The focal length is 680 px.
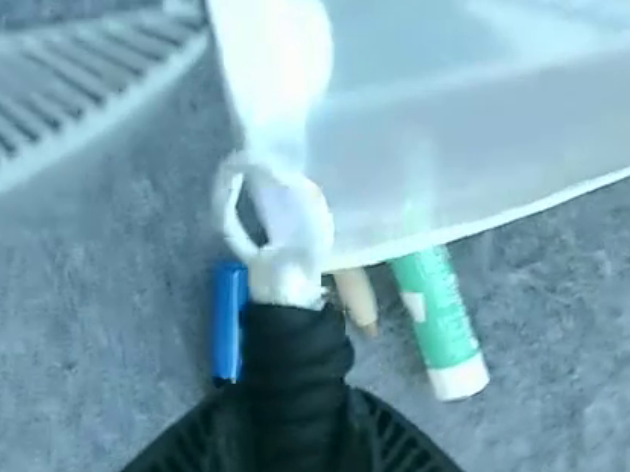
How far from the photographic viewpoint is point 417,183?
23.9 centimetres

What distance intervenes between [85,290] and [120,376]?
34 millimetres

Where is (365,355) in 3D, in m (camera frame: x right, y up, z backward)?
(0.019, -0.044, -0.249)

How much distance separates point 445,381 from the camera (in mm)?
234

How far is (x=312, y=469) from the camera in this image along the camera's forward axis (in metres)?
0.11

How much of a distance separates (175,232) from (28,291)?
0.180 ft

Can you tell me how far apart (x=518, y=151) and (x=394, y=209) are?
0.158ft

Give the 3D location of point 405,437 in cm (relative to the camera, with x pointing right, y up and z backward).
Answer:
(1.5, -3.3, -10.9)

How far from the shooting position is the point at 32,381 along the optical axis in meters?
0.25

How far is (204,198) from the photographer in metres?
0.24

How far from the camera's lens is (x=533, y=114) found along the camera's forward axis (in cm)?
24.0

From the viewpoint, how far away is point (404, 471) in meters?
0.10

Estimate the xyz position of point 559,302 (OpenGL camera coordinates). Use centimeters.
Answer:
(9.0, -2.4, -25.0)

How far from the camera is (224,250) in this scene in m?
0.24

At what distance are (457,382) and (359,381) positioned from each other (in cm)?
3.7

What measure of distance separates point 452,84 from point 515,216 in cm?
5.2

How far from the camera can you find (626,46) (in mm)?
238

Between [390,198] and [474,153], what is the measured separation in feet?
0.11
